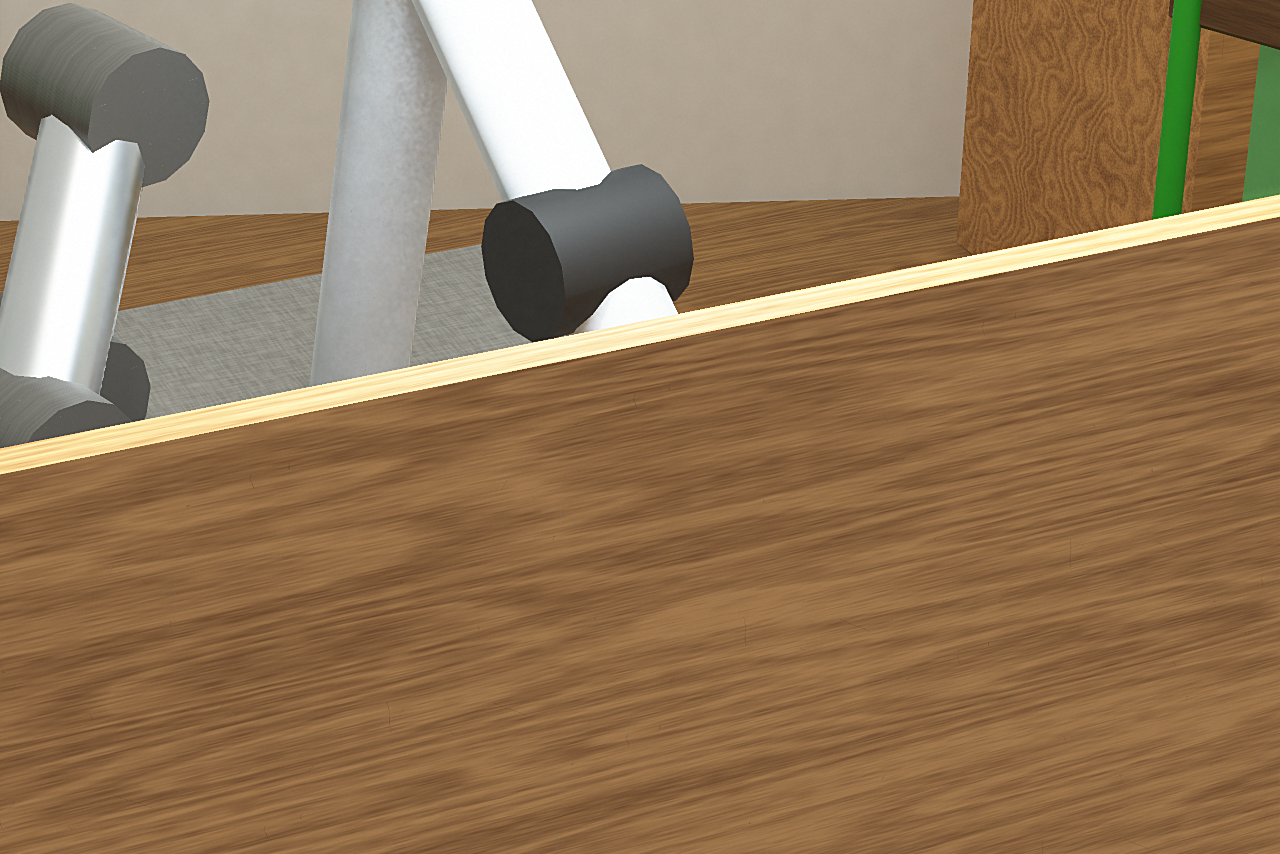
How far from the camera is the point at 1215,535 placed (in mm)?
1595

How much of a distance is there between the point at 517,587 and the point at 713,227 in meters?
3.023

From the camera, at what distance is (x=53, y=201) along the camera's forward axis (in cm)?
201.0

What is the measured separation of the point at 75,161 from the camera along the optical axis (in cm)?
201.9

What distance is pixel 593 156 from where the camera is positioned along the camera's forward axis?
6.149ft

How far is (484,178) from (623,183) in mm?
2593

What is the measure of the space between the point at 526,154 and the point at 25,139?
2597 millimetres

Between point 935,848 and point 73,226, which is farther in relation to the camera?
point 73,226

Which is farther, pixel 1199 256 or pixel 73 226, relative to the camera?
pixel 73 226

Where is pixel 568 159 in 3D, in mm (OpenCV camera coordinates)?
(-40, -148, 1863)

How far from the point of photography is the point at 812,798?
1.554 metres

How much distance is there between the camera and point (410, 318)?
6.973 ft

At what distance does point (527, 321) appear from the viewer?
186.4cm

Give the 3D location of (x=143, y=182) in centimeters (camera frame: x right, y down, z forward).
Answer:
(-30.3, -14.9, 205.7)

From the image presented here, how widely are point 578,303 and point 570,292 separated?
0.011 metres

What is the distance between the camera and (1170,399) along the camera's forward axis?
5.063 ft

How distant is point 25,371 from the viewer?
1.970 metres

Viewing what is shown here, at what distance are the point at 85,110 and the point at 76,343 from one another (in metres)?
0.143

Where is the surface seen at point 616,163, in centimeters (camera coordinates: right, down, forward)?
(-3.1, -34.9, 445.2)

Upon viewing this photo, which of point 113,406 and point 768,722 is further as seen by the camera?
point 113,406

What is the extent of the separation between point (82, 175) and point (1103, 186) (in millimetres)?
2215
